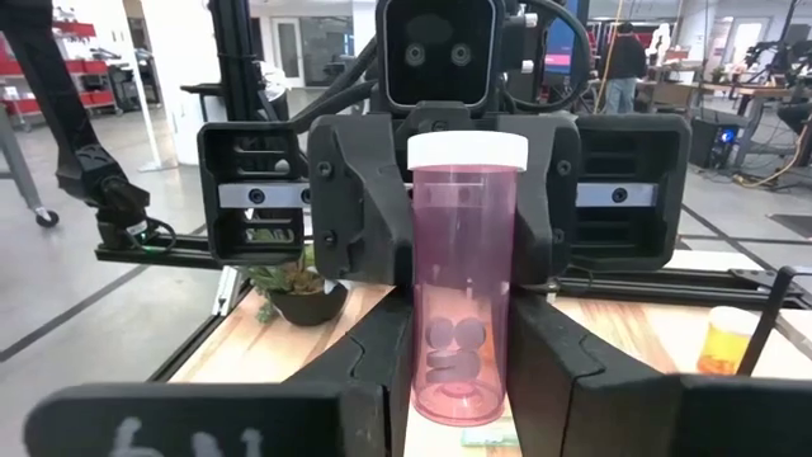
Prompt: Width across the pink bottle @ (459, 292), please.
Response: 21 mm

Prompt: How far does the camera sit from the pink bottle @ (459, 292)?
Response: 89 mm

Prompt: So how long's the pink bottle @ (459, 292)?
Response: 57 mm

